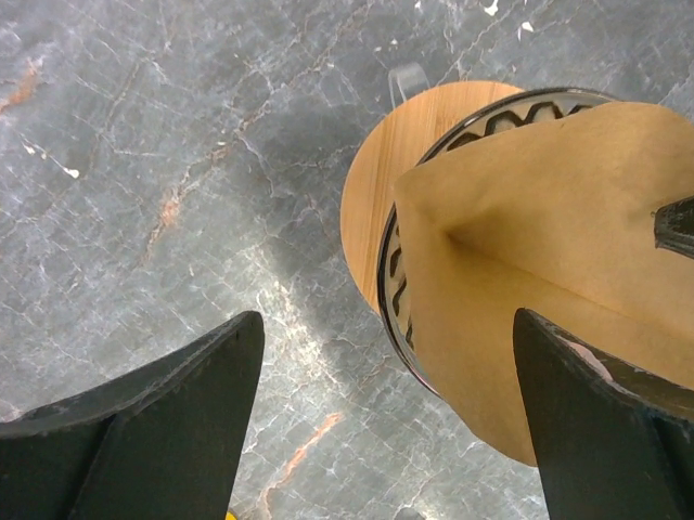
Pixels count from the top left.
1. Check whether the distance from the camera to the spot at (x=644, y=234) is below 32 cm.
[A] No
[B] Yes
[B] Yes
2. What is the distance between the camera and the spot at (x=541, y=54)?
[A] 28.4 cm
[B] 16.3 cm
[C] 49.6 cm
[A] 28.4 cm
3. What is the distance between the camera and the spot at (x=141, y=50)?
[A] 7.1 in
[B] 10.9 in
[B] 10.9 in
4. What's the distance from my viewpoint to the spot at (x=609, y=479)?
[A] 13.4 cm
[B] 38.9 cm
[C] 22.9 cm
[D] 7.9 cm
[D] 7.9 cm
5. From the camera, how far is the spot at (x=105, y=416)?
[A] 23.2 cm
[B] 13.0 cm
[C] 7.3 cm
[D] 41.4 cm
[C] 7.3 cm
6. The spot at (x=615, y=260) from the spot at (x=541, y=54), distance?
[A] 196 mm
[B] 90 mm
[A] 196 mm
